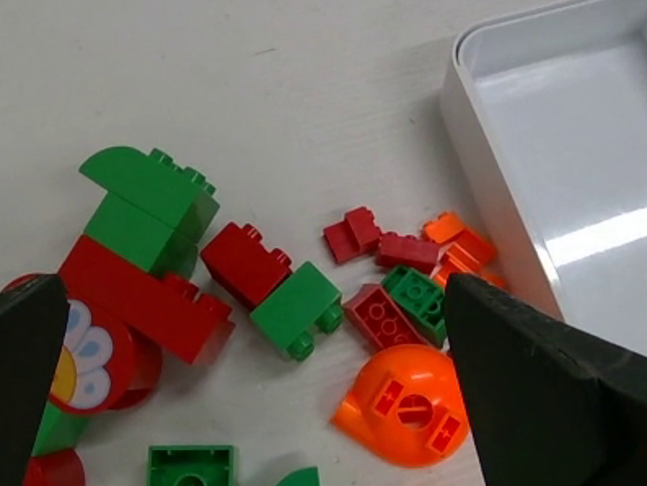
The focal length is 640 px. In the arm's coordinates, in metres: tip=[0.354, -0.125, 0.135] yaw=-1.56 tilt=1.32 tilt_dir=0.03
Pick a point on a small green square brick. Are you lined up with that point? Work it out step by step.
Small green square brick: at (142, 240)
Where the gripper would land, going straight down: (283, 380)
Offset right in the picture ≈ -0.049 m
Offset up in the picture ≈ 0.044 m
Picture right, in the arm's axes = (cos(yaw), sin(yaw)) = (cos(-1.56), sin(-1.56)) = (0.011, -1.000)
Picture up, in the arm's axes = (-sin(yaw), cos(yaw)) = (1.000, 0.011)
Move = offset right × picture right + offset up × picture up = -0.049 × (0.011, -1.000) + 0.044 × (1.000, 0.011) = (0.043, 0.049) m
Goal = tip + move = (0.354, -0.125) + (0.043, 0.049) = (0.397, -0.076) m
Length of the move = √(0.043² + 0.049²) = 0.065 m
Lined up (within 0.02 m)? 0.065 ≥ 0.02, so no
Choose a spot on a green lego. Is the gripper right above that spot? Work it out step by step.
Green lego: at (189, 477)
Where the gripper would land, going straight down: (283, 380)
Offset right in the picture ≈ -0.033 m
Offset up in the picture ≈ -0.037 m
Picture right, in the arm's axes = (cos(yaw), sin(yaw)) = (cos(-1.56), sin(-1.56)) = (0.011, -1.000)
Picture up, in the arm's axes = (-sin(yaw), cos(yaw)) = (1.000, 0.011)
Move = offset right × picture right + offset up × picture up = -0.033 × (0.011, -1.000) + (-0.037) × (1.000, 0.011) = (-0.037, 0.033) m
Goal = tip + move = (0.354, -0.125) + (-0.037, 0.033) = (0.317, -0.092) m
Length of the move = √((-0.037)² + 0.033²) = 0.050 m
Lined up (within 0.02 m)? 0.050 ≥ 0.02, so no
